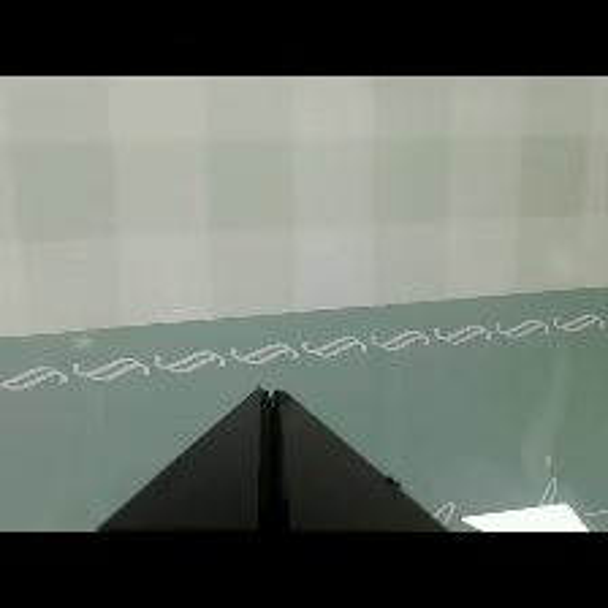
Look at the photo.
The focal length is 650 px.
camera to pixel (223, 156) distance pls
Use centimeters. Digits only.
27.9
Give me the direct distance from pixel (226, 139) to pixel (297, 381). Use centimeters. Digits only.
11.5
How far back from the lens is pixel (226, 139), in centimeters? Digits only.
27.8
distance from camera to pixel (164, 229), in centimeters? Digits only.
28.0
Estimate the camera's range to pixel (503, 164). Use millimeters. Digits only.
315
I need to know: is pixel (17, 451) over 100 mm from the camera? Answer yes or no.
Yes.
